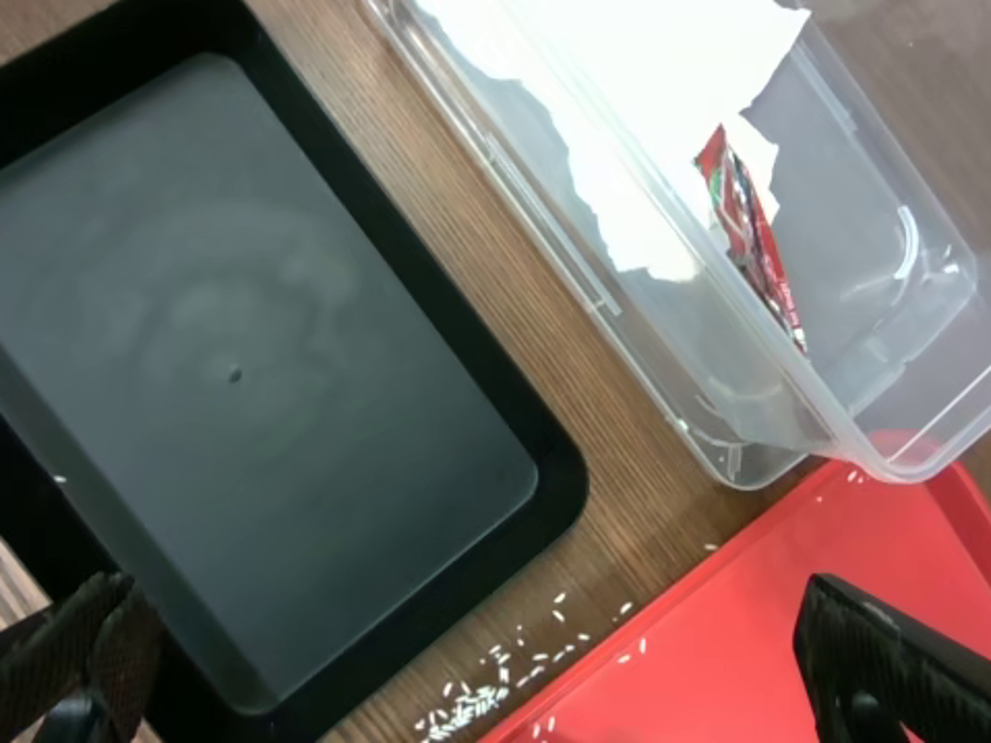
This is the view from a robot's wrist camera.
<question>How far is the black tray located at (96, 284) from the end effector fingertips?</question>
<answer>0.256 metres</answer>
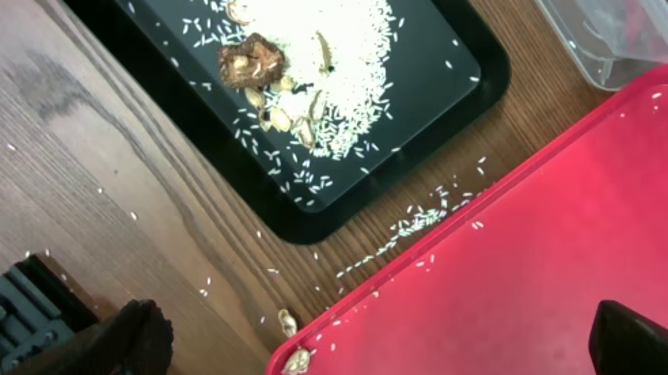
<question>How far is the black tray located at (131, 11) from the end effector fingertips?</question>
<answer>0.303 metres</answer>
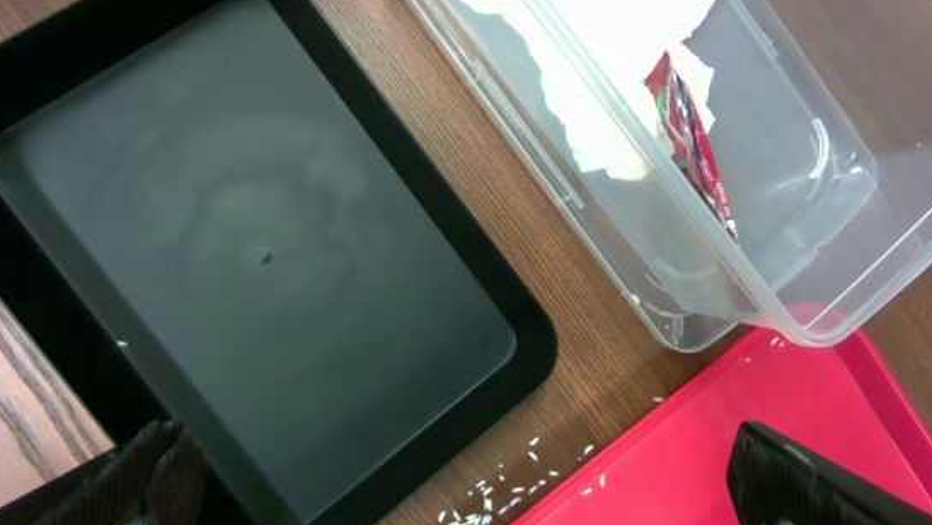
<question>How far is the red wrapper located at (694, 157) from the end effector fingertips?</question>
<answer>0.224 metres</answer>
